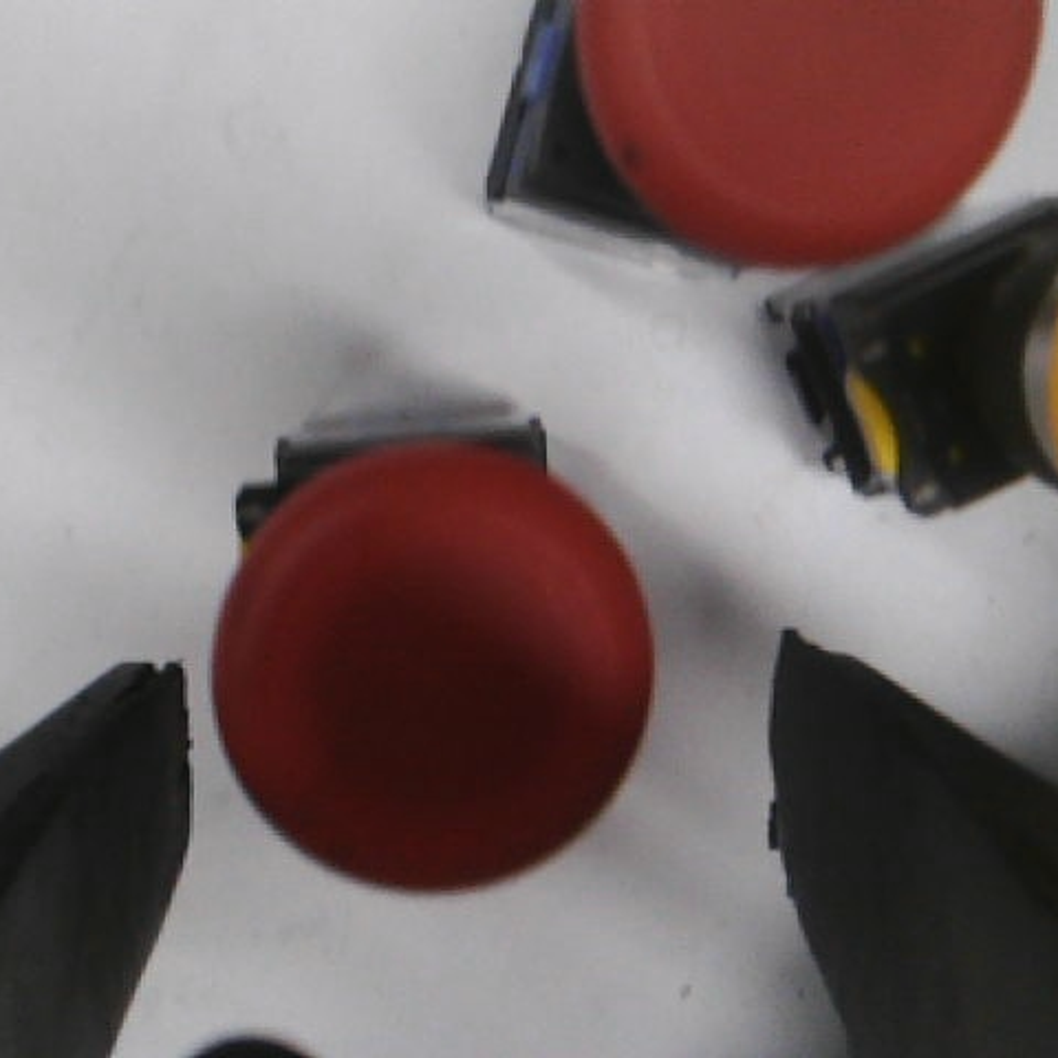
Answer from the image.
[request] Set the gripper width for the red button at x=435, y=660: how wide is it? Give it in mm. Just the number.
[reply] 38
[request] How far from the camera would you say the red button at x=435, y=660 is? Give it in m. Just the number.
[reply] 0.091
